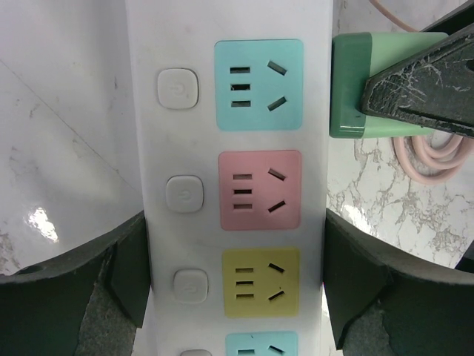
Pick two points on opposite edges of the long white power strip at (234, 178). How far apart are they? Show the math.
True size ≈ 7.6 cm
Edge pixels: (141, 178), (326, 178)
Size in pixels = 326 - 141 = 185 px
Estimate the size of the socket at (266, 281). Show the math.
True size ≈ 3.3 cm
Edge pixels: (223, 283), (298, 281)
Size in pixels = sqrt((298 - 223)^2 + (283 - 281)^2) = 75 px
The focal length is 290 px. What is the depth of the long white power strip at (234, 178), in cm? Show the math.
Depth = focal length * true size / size in pixels = 290 * 7.6 / 185 = 11.9 cm
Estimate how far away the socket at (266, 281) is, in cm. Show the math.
Depth = focal length * true size / size in pixels = 290 * 3.3 / 75 = 12.8 cm
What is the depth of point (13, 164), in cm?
12.4
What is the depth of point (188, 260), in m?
0.13
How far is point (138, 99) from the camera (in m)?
0.11
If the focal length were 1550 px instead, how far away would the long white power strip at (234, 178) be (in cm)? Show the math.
Depth = focal length * true size / size in pixels = 1550 * 7.6 / 185 = 63.7 cm
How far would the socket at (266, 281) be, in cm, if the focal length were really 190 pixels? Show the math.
Depth = focal length * true size / size in pixels = 190 * 3.3 / 75 = 8.4 cm
